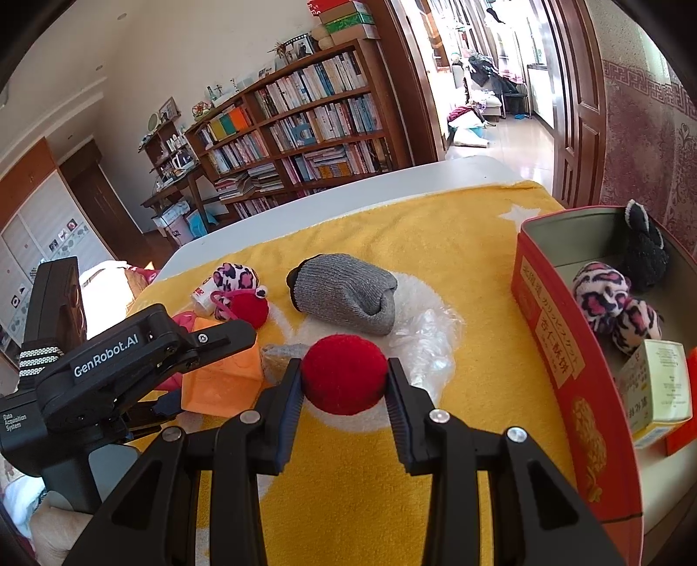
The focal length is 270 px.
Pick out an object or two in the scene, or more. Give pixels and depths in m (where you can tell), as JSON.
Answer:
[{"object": "black plush", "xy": [645, 253]}, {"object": "crumpled clear plastic bag", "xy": [431, 340]}, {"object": "red pompom ball", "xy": [344, 375], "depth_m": 0.106}, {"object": "leopard-print plush", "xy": [610, 305]}, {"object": "small pale box", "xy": [658, 388]}, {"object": "red container", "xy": [562, 357], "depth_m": 0.114}]

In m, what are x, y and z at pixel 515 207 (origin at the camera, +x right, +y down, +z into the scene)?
(0.212, -0.110, 0.266)

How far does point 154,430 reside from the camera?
0.513 feet

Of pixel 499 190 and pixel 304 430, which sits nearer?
pixel 304 430

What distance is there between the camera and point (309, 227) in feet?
1.275

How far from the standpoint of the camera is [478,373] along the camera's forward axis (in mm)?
157

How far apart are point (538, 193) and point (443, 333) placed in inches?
11.15

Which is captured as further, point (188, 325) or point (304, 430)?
point (188, 325)

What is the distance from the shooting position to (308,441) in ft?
0.532

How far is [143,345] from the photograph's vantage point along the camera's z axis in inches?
3.52

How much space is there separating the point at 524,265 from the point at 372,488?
0.576ft

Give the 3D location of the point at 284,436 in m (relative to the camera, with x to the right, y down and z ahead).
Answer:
(-0.018, 0.044, 0.075)

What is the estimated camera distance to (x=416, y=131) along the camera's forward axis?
1224 millimetres

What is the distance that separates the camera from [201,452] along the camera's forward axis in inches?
2.51

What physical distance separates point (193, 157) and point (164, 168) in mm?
624

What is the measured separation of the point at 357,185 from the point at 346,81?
3.374 ft

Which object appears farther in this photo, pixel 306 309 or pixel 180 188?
pixel 180 188

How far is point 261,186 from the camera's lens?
1.814 metres
